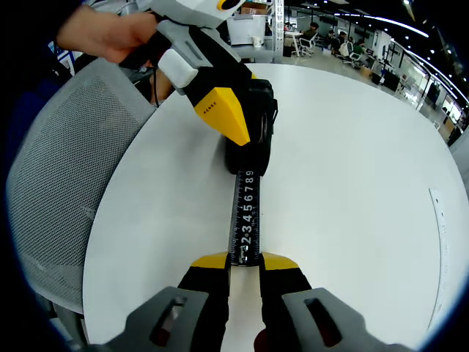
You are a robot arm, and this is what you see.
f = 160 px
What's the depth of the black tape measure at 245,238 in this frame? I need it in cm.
It's 12.0 centimetres away.
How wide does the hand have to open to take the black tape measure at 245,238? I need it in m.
About 0.024 metres across.
